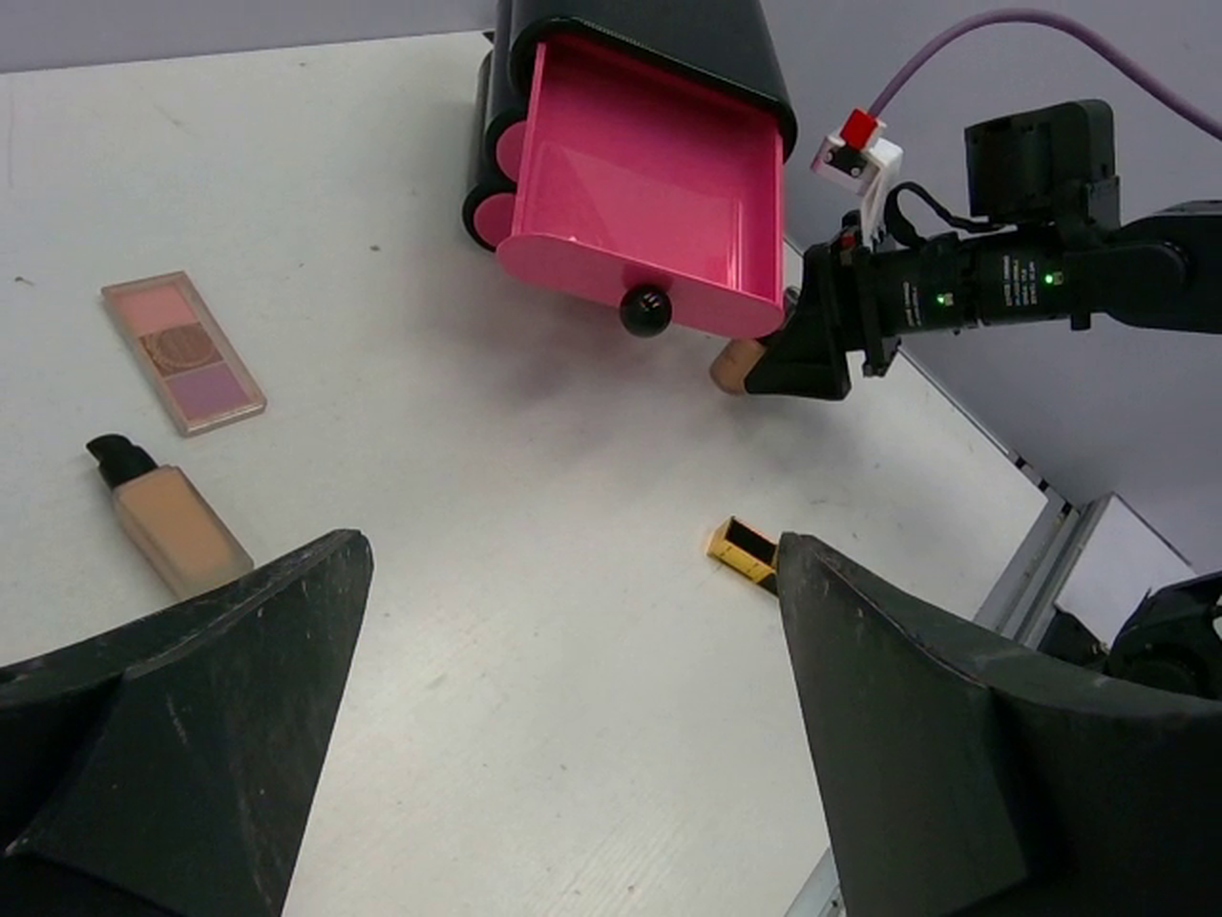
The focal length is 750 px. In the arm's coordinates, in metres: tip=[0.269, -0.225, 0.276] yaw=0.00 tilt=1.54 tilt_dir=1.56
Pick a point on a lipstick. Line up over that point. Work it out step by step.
Lipstick: pixel (743, 551)
Where the gripper would land: (372, 822)
Gap right in the image ≈ 0.198 m
Gap up in the image ≈ 0.175 m
Image right, in the arm's axes = (cos(yaw), sin(yaw)) = (cos(0.00), sin(0.00)) = (1.000, 0.000)
Image up, in the arm's axes = (-sin(yaw), cos(yaw)) = (0.000, 1.000)
Move = gap right × image right + gap up × image up = 0.198 × (1.000, 0.000) + 0.175 × (0.000, 1.000) = (0.198, 0.175) m
Goal = tip + move = (0.269, -0.225) + (0.198, 0.175) = (0.467, -0.050) m
Length of the move = √(0.198² + 0.175²) = 0.264 m
Already lined up (within 0.02 m)? 0.264 ≥ 0.02, so no
